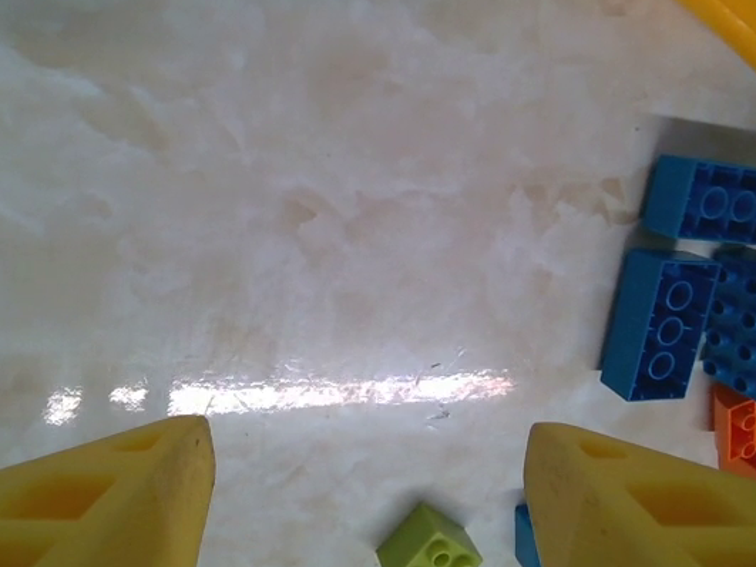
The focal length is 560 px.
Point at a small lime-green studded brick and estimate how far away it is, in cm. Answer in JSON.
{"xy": [432, 550], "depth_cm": 23.3}
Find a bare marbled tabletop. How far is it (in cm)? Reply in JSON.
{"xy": [276, 181], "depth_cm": 19.8}
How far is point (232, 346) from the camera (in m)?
0.21
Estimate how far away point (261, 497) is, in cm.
22.8
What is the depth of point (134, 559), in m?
0.07
